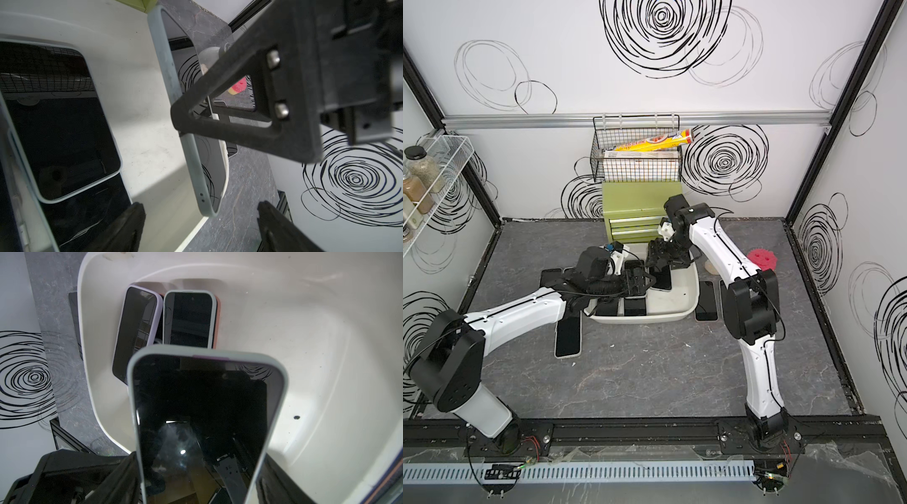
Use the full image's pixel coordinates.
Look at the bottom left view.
[request] Is the box wall at (361, 373) farther from the camera than the lilac-cased phone at (135, 328), or is it the other way around?
[reply] the lilac-cased phone
[request] Is the point at (36, 470) farther from the camera than the grey-cased phone at (189, 319), or is it the other way around?
[reply] the grey-cased phone at (189, 319)
[request] Is the point at (136, 349) farther from the camera than the point at (309, 427), or is it the other way around?
[reply] the point at (136, 349)
[request] Is the point at (81, 292) farther from the camera than the point at (340, 395), or is it the other way around?
[reply] the point at (81, 292)
[request] What is the direct line distance between the point at (340, 395) and the box wall at (361, 373)?
[reply] about 28 millimeters
